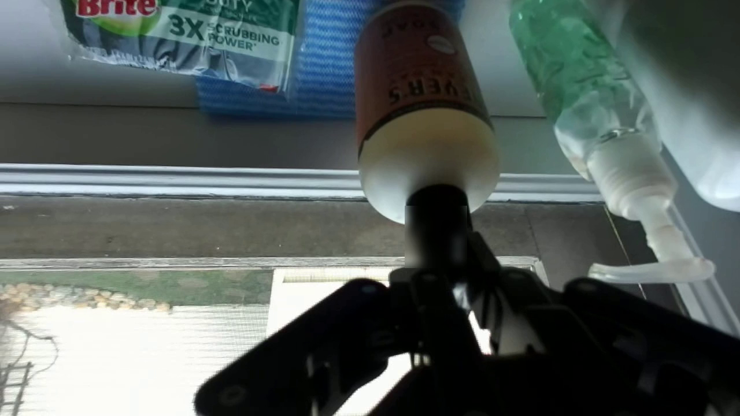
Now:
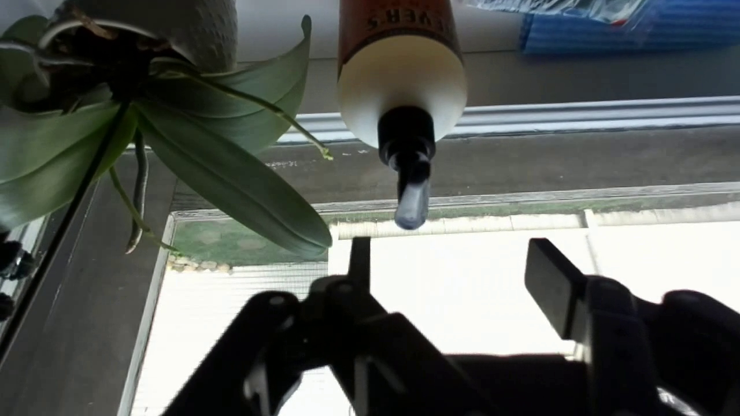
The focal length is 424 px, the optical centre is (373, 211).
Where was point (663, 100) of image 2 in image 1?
[339, 171]
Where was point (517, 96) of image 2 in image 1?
[184, 157]
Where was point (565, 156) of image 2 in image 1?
[299, 221]
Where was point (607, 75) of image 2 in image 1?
[290, 141]
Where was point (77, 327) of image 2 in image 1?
out of view
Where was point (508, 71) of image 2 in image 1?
[188, 130]
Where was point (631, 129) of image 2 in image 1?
[317, 198]
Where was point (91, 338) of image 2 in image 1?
out of view
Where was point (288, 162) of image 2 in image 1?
out of view
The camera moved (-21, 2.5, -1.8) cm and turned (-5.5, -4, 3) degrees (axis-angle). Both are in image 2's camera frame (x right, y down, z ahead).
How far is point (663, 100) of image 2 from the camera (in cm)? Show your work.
Match in image 1: (339, 171)
Lens distortion: small
With the camera's turn undone = (339, 171) rotated by (5.5, 4, -3) degrees = (365, 131)
Parallax in x = 365 - 663 = -298 px
Pixels from centre = 365 - 373 = -8 px
Depth = (focal length · move right - pixels from centre · move ahead) / parallax = (424 · (-21) - (-8) · (-1.8)) / (-298) = (-8904 - 14.4) / (-298) = -8918.4 / (-298) = 29.9 cm
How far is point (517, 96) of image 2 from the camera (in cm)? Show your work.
Match in image 1: (184, 157)
Lens distortion: small
With the camera's turn undone = (184, 157) rotated by (5.5, 4, -3) degrees = (212, 126)
Parallax in x = 212 - 517 = -305 px
Pixels from centre = 212 - 373 = -161 px
Depth = (focal length · move right - pixels from centre · move ahead) / parallax = (424 · (-21) - (-161) · (-1.8)) / (-305) = (-8904 - 289.8) / (-305) = -9193.8 / (-305) = 30.1 cm
